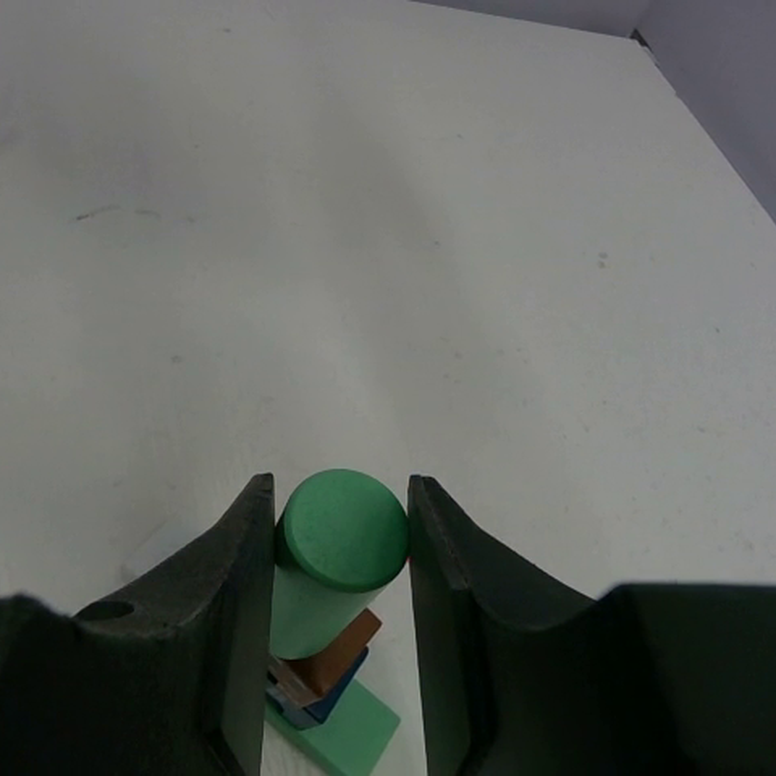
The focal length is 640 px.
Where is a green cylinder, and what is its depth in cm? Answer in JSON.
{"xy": [343, 529], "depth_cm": 11.8}
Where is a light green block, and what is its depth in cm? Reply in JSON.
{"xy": [346, 744], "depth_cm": 23.4}
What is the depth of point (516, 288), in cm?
41.6
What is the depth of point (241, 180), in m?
0.387
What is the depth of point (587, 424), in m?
0.375
